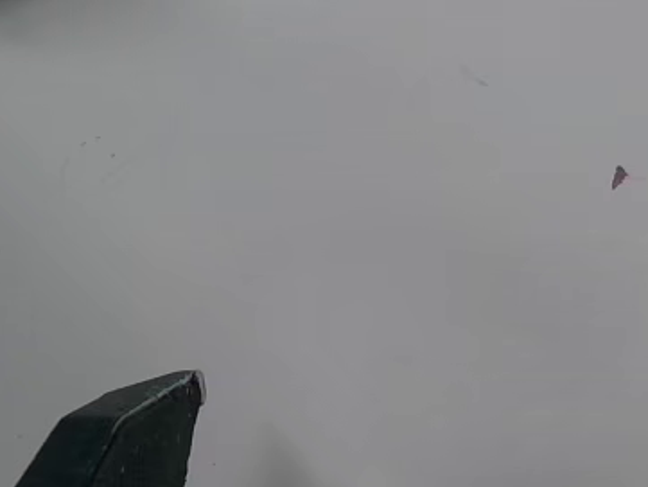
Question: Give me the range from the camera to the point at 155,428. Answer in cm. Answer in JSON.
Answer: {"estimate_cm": 8.4}

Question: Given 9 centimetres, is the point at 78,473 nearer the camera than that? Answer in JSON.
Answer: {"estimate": true}

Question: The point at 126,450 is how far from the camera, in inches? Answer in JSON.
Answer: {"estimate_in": 2.9}

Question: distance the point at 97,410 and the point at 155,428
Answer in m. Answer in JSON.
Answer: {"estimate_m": 0.007}

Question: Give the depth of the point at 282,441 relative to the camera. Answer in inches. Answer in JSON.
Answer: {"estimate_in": 5.6}

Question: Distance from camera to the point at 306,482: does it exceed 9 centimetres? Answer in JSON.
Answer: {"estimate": true}

